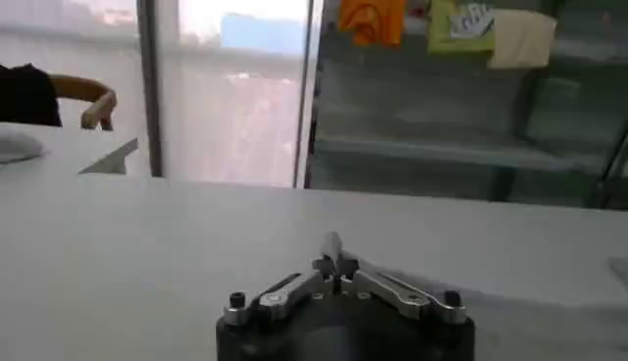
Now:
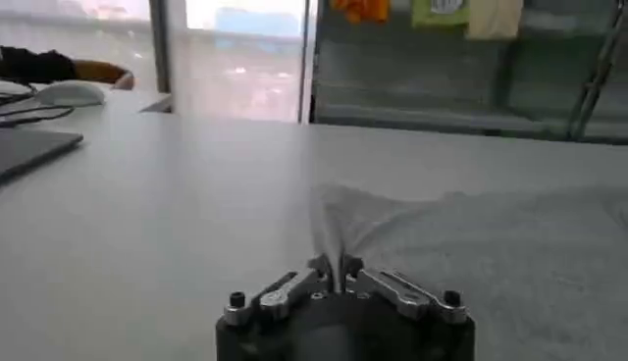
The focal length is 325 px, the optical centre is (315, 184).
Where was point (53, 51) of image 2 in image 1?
[29, 65]
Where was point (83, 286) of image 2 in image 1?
out of view
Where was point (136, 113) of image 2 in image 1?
[74, 175]
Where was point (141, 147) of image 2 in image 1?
[41, 261]
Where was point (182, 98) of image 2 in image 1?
[170, 121]
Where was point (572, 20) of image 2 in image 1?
[609, 48]
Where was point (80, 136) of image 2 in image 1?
out of view
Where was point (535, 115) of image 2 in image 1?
[559, 150]
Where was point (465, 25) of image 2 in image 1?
[489, 52]
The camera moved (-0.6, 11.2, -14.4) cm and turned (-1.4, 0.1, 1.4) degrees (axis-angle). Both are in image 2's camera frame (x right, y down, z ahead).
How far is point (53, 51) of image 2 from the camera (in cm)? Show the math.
In image 1: (29, 65)
Lens distortion: small
Without the rotation = (29, 65) rotated by (1.4, -0.1, -1.4) degrees = (22, 63)
Shift in x = 22 - 53 = -31 px
Pixels from centre = 22 - 315 = -293 px
Depth = (focal length * move right - pixels from centre * move ahead) / shift = (325 * (-0.6) - (-293) * (-14.4)) / (-31) = (-195 - 4219.2) / (-31) = -4414.2 / (-31) = 142.4 cm
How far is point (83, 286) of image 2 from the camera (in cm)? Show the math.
In image 1: out of view, so can't triangulate
Depth by eye: about 19.1 cm
